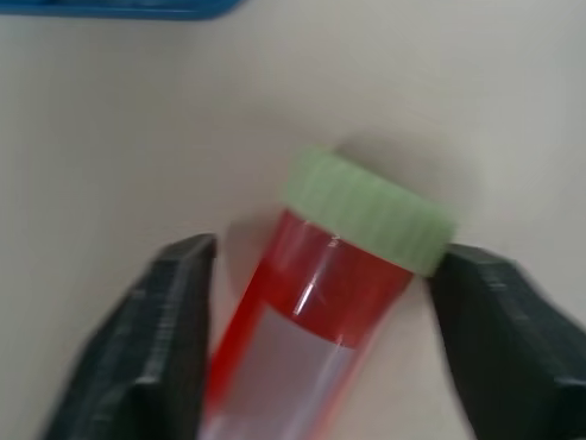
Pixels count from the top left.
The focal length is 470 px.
The tube seen at (323, 297) and the spot at (291, 398) sit about 2.2 cm from each other.
The camera sees the tube seen at (323, 297) at a depth of 9.3 cm.
From where the picture was taken, the spot at (338, 387) is about 10.0 cm away.
From where the picture was taken, the spot at (291, 398) is about 9.6 cm away.
